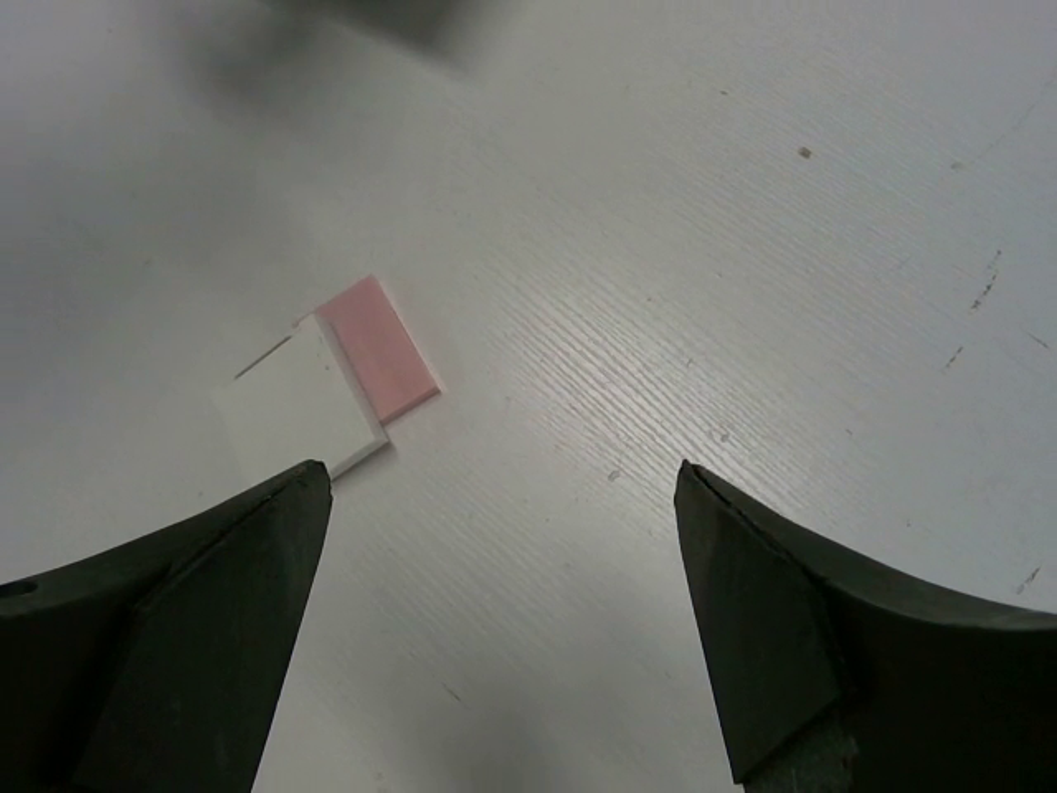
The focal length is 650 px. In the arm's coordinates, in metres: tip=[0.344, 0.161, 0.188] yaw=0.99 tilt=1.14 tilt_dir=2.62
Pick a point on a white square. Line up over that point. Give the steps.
White square: pixel (294, 408)
Spot straight below the gripper: (561, 527)
Gap right in the picture ≈ -0.132 m
Gap up in the picture ≈ 0.058 m
Picture right, in the arm's axes = (cos(yaw), sin(yaw)) = (cos(0.99), sin(0.99)) = (0.549, 0.836)
Picture up, in the arm's axes = (-sin(yaw), cos(yaw)) = (-0.836, 0.549)
Move = gap right × picture right + gap up × picture up = -0.132 × (0.549, 0.836) + 0.058 × (-0.836, 0.549) = (-0.121, -0.079) m
Target = tip + move = (0.344, 0.161) + (-0.121, -0.079) = (0.223, 0.082) m
Distance to move = √((-0.121)² + (-0.079)²) = 0.145 m
Lined up already (within 0.02 m)? 0.145 ≥ 0.02, so no
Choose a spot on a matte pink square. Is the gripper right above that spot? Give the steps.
Matte pink square: pixel (390, 370)
Spot straight below the gripper: (561, 527)
Gap right in the picture ≈ -0.086 m
Gap up in the picture ≈ 0.079 m
Picture right, in the arm's axes = (cos(yaw), sin(yaw)) = (cos(0.99), sin(0.99)) = (0.549, 0.836)
Picture up, in the arm's axes = (-sin(yaw), cos(yaw)) = (-0.836, 0.549)
Move = gap right × picture right + gap up × picture up = -0.086 × (0.549, 0.836) + 0.079 × (-0.836, 0.549) = (-0.113, -0.029) m
Target = tip + move = (0.344, 0.161) + (-0.113, -0.029) = (0.231, 0.132) m
Distance to move = √((-0.113)² + (-0.029)²) = 0.117 m
Lined up (within 0.02 m)? 0.117 ≥ 0.02, so no
